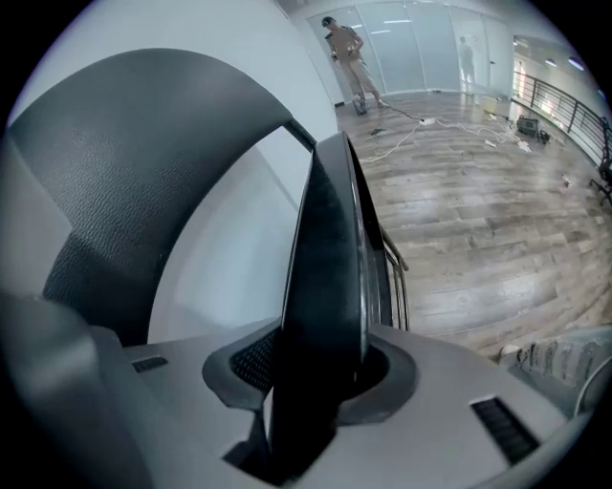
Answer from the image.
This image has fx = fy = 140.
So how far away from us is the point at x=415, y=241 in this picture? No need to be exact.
I'd say 0.67 meters.
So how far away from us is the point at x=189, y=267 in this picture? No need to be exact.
I'd say 0.11 meters.
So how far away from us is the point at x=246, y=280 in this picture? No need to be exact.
I'd say 0.17 meters.
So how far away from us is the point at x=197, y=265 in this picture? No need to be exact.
I'd say 0.12 meters.
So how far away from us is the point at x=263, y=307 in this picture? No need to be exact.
I'd say 0.19 meters.
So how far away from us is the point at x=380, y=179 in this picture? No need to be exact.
I'd say 0.97 meters.
